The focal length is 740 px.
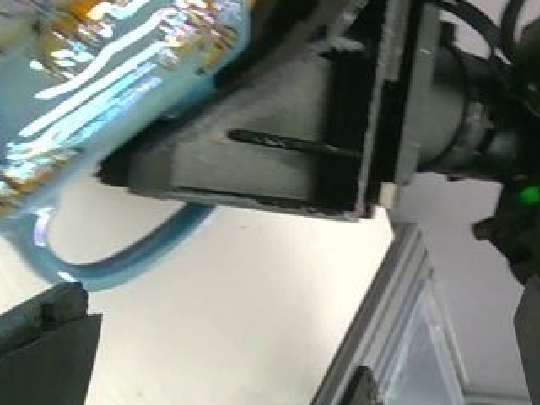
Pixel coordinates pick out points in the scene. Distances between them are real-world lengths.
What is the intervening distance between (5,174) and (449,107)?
17.9cm

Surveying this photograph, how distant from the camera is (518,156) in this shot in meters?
0.324

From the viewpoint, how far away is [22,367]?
0.367 ft

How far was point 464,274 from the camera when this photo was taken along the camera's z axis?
87.3 centimetres

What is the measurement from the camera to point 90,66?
19.4cm

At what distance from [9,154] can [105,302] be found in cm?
27.3

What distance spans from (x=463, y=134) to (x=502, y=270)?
58.8 cm

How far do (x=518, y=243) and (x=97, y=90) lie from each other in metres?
0.213

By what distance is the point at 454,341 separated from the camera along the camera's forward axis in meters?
0.935

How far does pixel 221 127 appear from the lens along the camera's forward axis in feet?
0.799

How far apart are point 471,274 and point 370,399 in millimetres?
238

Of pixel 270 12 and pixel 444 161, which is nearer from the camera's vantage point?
pixel 270 12

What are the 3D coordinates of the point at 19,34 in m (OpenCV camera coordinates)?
(-0.060, -0.040, 0.181)

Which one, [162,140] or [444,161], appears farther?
[444,161]

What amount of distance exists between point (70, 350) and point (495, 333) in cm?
84.4

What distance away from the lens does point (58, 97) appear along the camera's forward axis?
0.626ft

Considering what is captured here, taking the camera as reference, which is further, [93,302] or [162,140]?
[93,302]

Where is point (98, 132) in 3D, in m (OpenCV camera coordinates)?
(-0.046, -0.019, 0.205)

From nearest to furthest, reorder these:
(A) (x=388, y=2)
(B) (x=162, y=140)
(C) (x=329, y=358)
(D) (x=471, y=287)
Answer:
(B) (x=162, y=140) → (A) (x=388, y=2) → (C) (x=329, y=358) → (D) (x=471, y=287)

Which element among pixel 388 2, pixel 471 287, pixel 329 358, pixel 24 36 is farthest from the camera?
pixel 471 287

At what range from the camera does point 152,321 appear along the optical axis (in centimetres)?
48.2

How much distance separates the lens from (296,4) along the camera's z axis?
11.07 inches

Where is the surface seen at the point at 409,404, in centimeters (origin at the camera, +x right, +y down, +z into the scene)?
(15.5, 22.3, 80.0)
